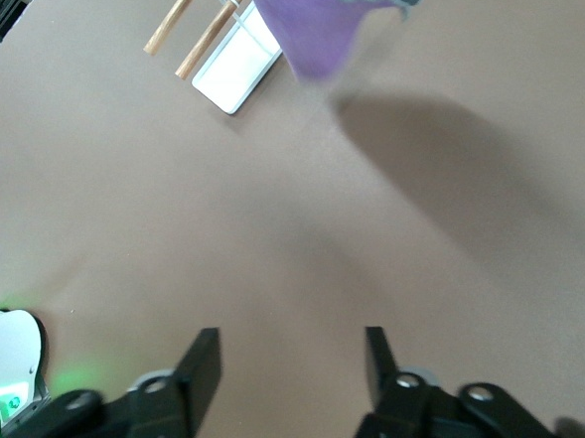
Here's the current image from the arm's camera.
Is the towel @ 316,16 sitting left or right of the fingertips? Answer in a sentence. Horizontally, the towel @ 316,16 is offset from the gripper to the right.
Forward gap along the approach axis between gripper tips and the towel @ 316,16? Answer in a sentence. The forward distance from the fingertips along the gripper's axis to the towel @ 316,16 is 17.1 cm.
Does the robot need to move its hand up or down, as its camera sees things, to point at the towel @ 316,16? Answer in a sentence. In the gripper's camera frame, the direction toward the towel @ 316,16 is up.
